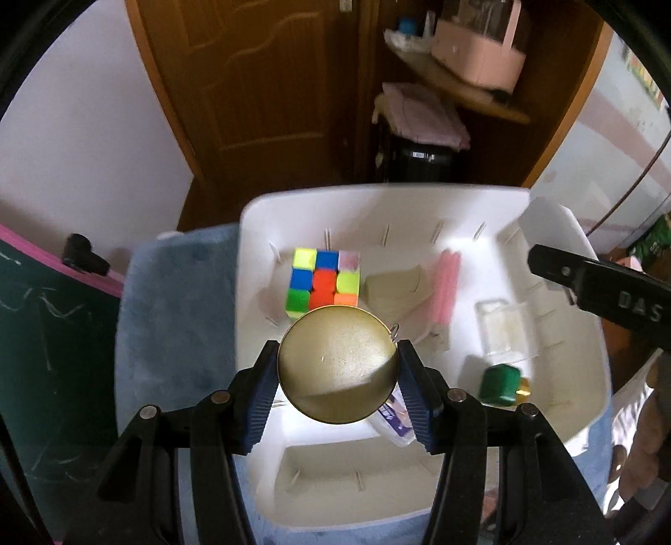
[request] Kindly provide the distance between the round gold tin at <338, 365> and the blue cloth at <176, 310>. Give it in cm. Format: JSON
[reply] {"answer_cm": 21.3}
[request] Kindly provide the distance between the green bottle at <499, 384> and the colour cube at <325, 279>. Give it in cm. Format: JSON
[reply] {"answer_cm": 17.0}
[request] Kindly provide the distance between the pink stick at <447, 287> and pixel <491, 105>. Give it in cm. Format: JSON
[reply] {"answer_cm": 48.0}
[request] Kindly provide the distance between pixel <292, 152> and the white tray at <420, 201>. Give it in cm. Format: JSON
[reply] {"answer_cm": 110.2}
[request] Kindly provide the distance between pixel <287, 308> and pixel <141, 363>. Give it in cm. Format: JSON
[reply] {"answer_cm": 19.2}
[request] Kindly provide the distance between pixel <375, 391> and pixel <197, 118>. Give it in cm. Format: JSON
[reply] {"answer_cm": 122.7}
